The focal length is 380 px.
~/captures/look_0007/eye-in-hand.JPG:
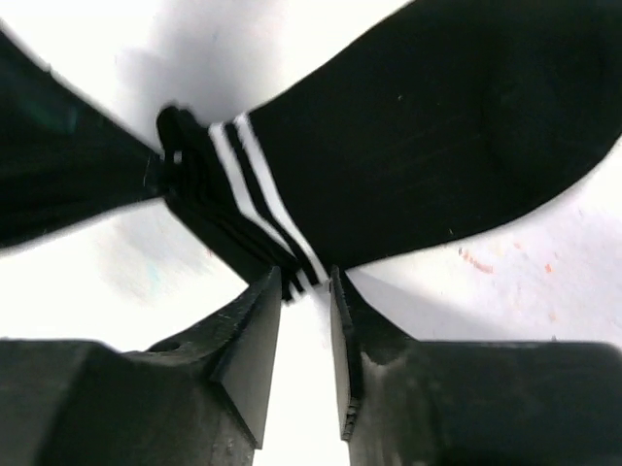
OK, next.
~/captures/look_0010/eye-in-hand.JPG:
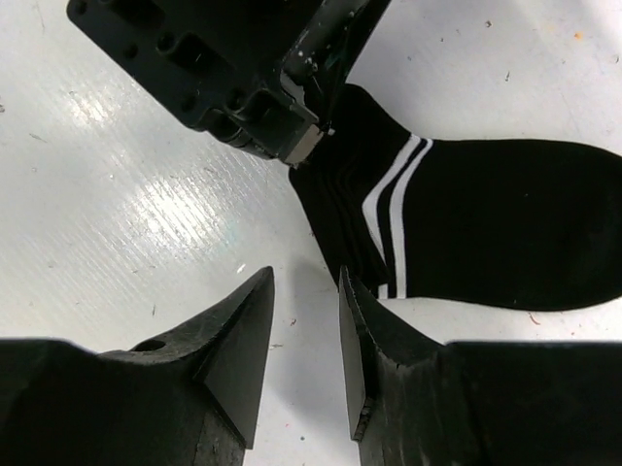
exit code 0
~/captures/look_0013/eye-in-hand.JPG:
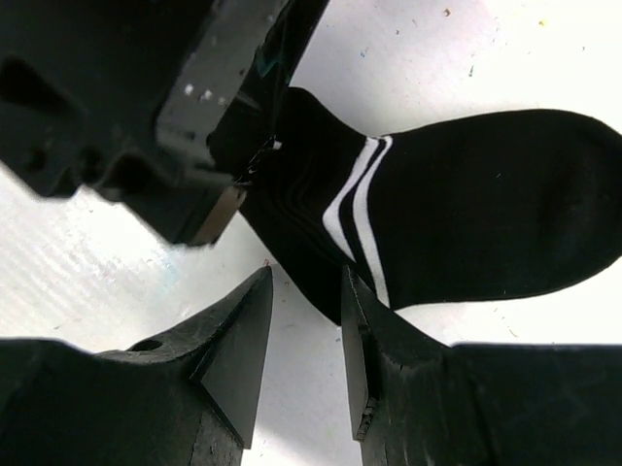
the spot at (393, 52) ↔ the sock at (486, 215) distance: 0.08 meters
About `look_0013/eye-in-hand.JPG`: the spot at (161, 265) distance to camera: 0.15 meters
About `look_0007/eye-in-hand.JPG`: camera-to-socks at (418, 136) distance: 0.14 meters
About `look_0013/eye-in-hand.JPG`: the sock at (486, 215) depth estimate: 0.16 meters
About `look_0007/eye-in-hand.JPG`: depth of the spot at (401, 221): 0.14 meters
